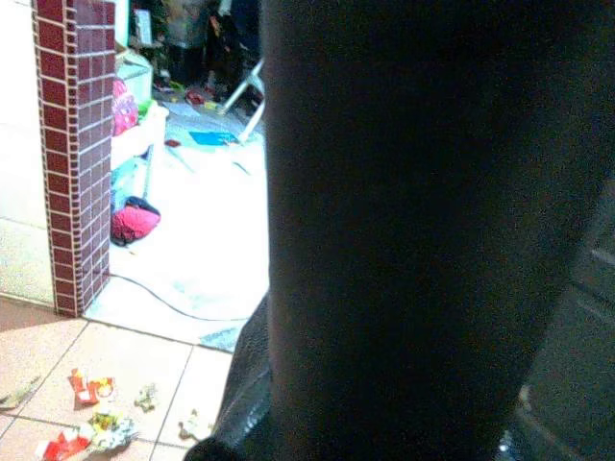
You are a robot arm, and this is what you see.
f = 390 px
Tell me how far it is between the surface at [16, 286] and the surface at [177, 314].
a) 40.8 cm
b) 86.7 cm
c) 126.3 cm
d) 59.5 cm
a

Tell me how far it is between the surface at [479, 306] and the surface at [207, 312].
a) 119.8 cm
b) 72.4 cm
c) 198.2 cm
a

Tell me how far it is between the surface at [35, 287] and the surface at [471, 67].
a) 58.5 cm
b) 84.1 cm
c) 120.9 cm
c

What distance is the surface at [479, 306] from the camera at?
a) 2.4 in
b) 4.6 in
a

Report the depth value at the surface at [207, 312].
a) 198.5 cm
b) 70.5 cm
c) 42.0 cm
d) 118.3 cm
d

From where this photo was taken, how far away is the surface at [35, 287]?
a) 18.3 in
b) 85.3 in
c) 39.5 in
c

